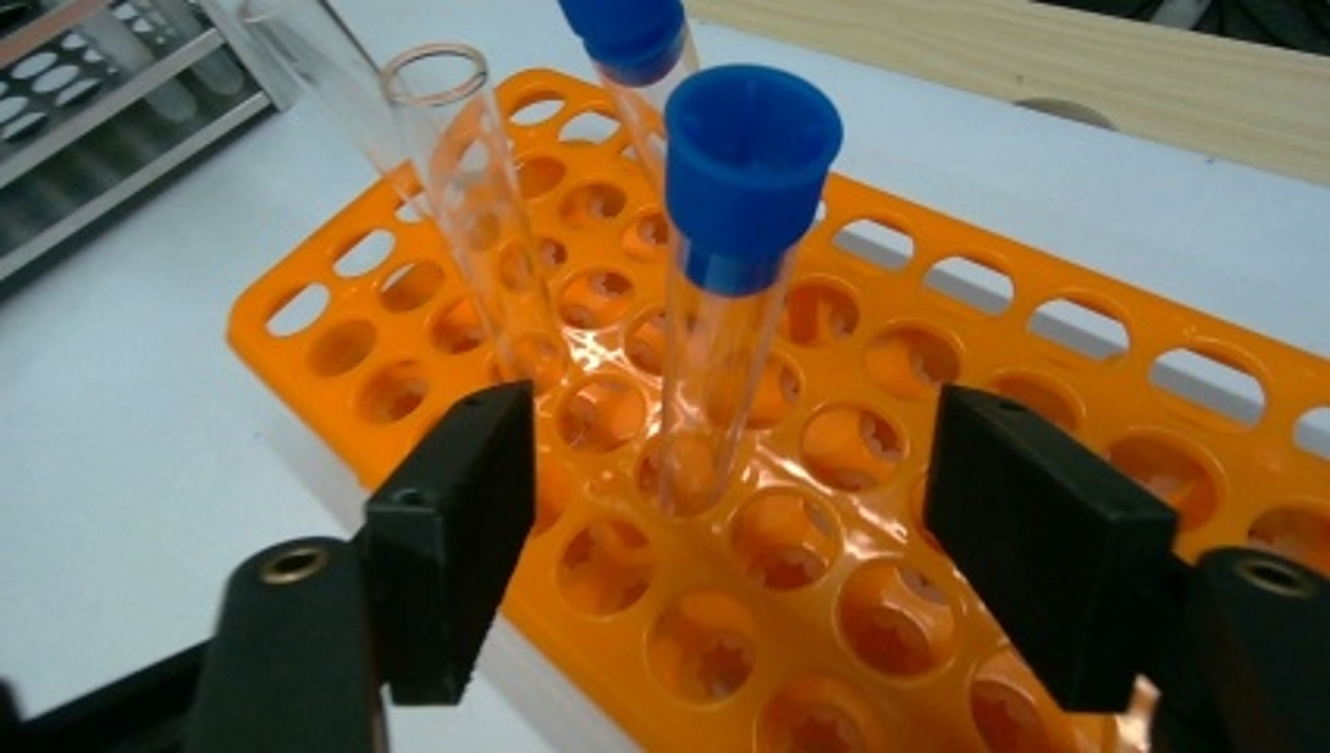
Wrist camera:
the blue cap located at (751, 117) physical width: 0.5 inches
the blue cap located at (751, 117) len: 0.7 inches
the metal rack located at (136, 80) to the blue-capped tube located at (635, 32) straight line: 11.5 inches
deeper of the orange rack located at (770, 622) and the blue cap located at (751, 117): The orange rack
